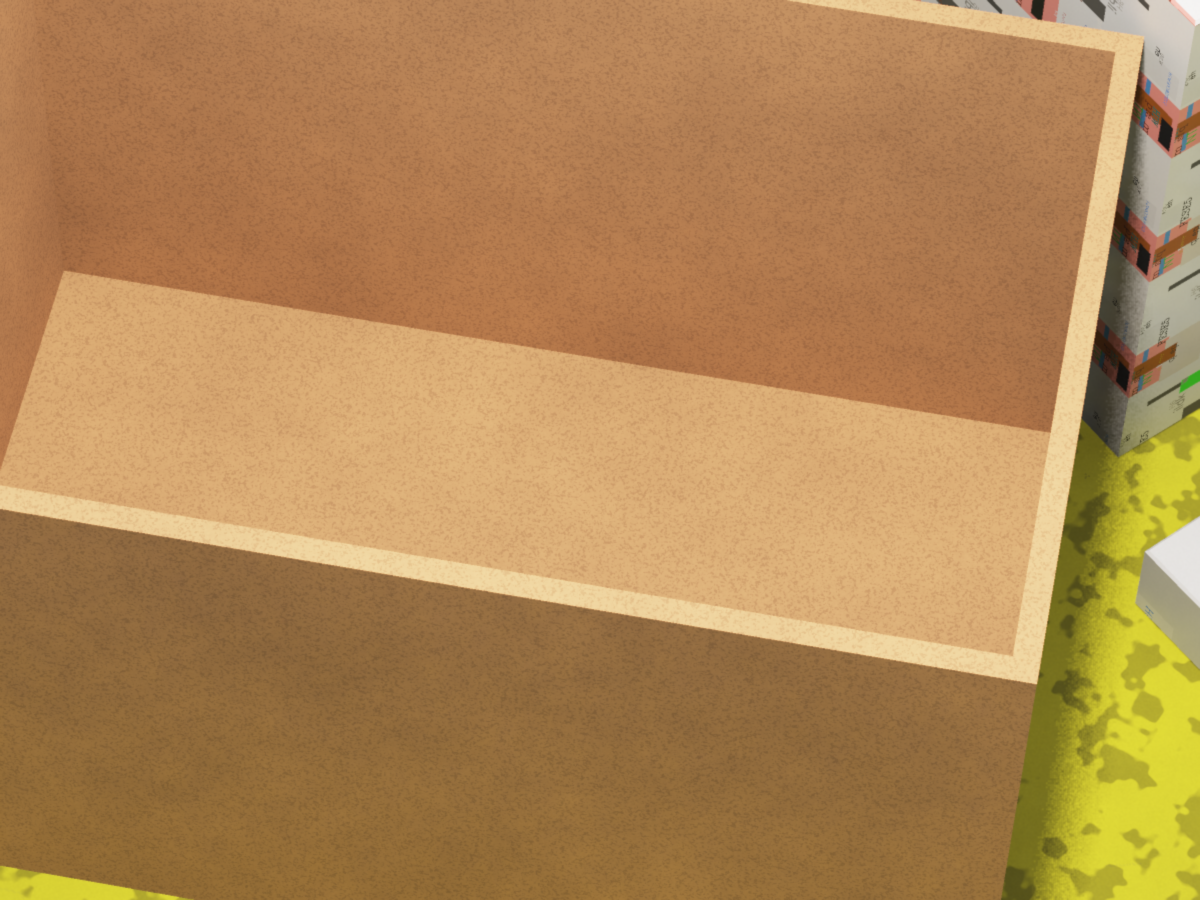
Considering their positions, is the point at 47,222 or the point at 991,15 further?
the point at 47,222

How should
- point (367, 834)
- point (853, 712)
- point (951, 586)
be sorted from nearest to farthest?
1. point (853, 712)
2. point (367, 834)
3. point (951, 586)

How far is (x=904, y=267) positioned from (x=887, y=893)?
195mm

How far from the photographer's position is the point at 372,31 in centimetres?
132.6

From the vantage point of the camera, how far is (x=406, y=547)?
54.55 inches

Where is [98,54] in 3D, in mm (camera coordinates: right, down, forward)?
(-136, -107, 1355)

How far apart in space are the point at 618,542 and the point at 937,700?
225mm

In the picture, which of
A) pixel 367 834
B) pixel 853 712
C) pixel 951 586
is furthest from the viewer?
pixel 951 586

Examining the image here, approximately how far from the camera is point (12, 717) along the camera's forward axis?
1.26m

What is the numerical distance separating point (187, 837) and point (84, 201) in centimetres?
20.8

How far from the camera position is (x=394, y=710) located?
122.8cm

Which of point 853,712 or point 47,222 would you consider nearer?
point 853,712

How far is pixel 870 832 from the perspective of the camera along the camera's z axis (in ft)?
4.04

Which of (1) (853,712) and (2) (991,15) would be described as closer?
(1) (853,712)

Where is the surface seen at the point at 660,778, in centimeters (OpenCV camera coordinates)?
(1.5, 8.1, 123.0)

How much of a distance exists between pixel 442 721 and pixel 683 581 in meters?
0.17

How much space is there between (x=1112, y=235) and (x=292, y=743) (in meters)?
0.27

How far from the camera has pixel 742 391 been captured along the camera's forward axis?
1.42m

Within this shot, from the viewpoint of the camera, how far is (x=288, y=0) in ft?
4.34

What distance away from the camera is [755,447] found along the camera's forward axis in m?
1.41

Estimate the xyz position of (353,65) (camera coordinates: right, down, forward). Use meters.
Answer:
(-0.066, -0.103, 1.339)

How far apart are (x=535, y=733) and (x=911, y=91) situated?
205mm

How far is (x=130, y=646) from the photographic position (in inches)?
48.30
